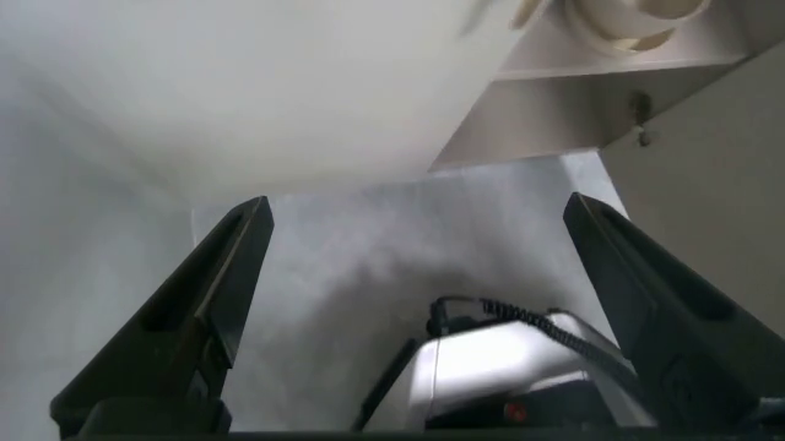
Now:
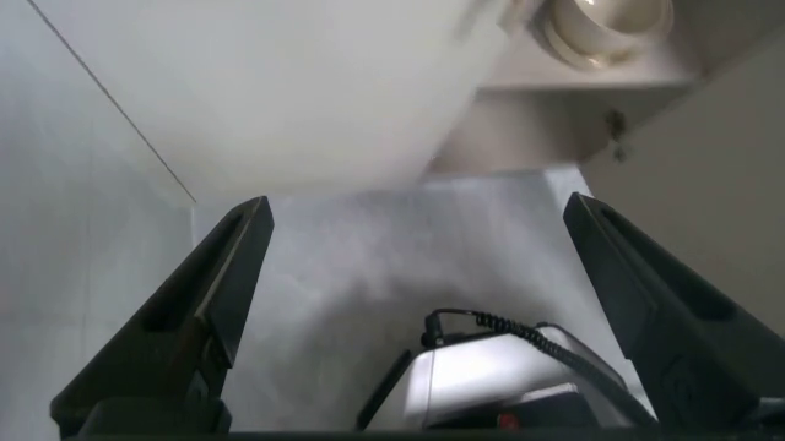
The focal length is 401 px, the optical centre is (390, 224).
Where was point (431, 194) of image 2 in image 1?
[440, 180]
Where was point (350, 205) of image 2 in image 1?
[355, 193]
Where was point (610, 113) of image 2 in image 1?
[636, 95]
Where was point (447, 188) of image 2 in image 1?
[457, 173]
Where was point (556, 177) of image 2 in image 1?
[573, 161]
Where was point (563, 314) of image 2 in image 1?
[577, 298]
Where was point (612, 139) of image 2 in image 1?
[636, 124]
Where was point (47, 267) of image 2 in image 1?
[22, 304]
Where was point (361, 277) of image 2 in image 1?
[367, 268]
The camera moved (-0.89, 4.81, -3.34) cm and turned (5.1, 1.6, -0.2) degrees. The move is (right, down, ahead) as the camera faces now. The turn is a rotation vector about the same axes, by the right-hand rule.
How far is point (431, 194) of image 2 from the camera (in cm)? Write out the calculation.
In image 1: (440, 180)
Lens distortion: small
With the camera's turn undone = (440, 180) rotated by (-5.1, -1.6, 0.2) degrees = (428, 216)
Disparity in y = 216 - 194 = 22 px
Pixels from centre = 216 - 224 = -8 px
Depth = (focal length · move down - pixels from centre · move ahead) / disparity = (401 · 4.81 - (-8) · (-3.34)) / 22 = (1928.81 - 26.72) / 22 = 1902.09 / 22 = 86.5 cm
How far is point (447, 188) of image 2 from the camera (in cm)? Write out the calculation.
In image 1: (457, 173)
Lens distortion: small
With the camera's turn undone = (457, 173) rotated by (-5.1, -1.6, 0.2) degrees = (445, 209)
Disparity in y = 209 - 188 = 21 px
Pixels from centre = 209 - 224 = -15 px
Depth = (focal length · move down - pixels from centre · move ahead) / disparity = (401 · 4.81 - (-15) · (-3.34)) / 21 = (1928.81 - 50.1) / 21 = 1878.71 / 21 = 89.5 cm
